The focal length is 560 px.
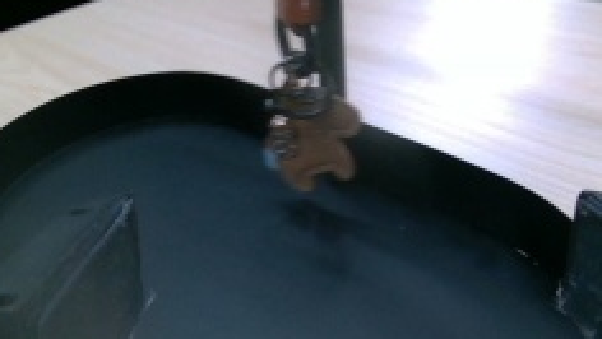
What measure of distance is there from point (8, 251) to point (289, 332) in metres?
0.136

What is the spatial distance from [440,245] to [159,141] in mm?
169

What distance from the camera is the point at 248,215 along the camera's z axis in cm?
25.3

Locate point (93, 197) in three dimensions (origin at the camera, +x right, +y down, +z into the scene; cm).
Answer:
(-10.4, 1.4, 27.7)

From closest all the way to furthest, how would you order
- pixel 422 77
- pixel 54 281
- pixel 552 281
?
pixel 54 281 < pixel 552 281 < pixel 422 77

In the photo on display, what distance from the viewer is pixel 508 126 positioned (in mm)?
304

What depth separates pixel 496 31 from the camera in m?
0.414

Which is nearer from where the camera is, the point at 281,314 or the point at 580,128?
the point at 281,314

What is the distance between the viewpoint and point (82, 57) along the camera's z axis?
0.435 metres

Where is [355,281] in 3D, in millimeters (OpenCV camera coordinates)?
(21, 44, 214)

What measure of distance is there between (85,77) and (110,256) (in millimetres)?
349

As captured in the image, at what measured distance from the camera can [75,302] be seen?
7.3cm

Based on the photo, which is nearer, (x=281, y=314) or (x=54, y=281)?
(x=54, y=281)

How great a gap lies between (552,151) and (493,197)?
88 mm

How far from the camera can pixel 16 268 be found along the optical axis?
72mm

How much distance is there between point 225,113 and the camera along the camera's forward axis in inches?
12.39

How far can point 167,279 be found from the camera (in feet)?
0.736

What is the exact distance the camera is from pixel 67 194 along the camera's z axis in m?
0.281

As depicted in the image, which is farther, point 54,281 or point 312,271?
point 312,271

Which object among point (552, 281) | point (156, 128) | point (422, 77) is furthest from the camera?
point (422, 77)

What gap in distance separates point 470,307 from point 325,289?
0.054m

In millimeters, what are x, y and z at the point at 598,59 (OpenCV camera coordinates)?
(195, -72, 362)
